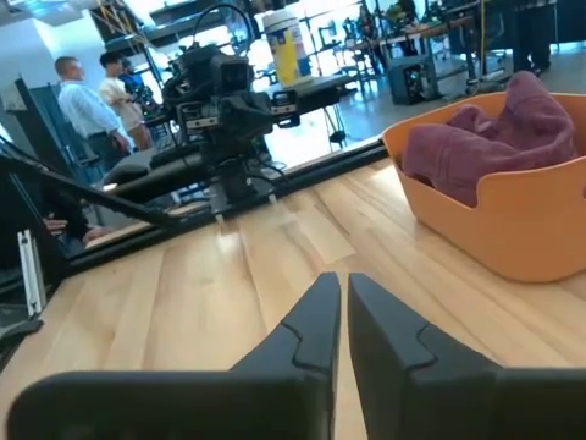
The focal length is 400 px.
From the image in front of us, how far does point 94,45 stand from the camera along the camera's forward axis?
3980mm

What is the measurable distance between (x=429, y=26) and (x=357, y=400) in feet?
15.538

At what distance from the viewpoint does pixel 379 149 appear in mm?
821

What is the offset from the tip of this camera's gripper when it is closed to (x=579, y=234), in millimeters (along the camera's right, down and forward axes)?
(230, -7, 219)

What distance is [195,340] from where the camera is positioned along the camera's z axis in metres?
0.442

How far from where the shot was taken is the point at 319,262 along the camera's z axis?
0.514 m

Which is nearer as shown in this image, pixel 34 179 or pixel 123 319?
pixel 123 319

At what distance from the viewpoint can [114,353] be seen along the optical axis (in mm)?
468

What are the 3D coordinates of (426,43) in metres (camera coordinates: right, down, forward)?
(1.466, -1.928, 4.278)

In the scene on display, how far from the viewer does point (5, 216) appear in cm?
68.6

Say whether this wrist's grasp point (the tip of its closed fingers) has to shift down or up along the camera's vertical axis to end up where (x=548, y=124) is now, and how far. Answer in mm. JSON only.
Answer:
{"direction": "up", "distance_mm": 113}

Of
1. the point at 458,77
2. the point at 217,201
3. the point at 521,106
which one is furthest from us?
the point at 458,77

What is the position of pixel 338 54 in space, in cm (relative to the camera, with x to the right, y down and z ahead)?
(54.4, -194.7, 465.7)

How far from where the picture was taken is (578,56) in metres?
4.280

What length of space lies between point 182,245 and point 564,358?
59.9cm

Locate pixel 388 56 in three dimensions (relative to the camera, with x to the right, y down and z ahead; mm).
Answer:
(1107, -1873, 4523)

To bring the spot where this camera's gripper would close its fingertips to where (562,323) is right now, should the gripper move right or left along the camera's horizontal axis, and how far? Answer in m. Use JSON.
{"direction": "right", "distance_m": 0.202}

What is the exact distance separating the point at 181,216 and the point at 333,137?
863mm

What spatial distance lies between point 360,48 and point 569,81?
216.6 centimetres

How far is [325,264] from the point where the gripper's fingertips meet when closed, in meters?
0.398

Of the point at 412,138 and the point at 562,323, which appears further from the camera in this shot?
the point at 412,138

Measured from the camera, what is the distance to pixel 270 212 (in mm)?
736

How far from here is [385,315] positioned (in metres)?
0.077

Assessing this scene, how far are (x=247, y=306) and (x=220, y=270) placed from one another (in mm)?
121

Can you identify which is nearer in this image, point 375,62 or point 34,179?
point 34,179

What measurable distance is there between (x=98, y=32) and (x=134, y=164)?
3587mm

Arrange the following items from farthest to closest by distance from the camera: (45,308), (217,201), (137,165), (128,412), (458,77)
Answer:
1. (458,77)
2. (137,165)
3. (217,201)
4. (45,308)
5. (128,412)
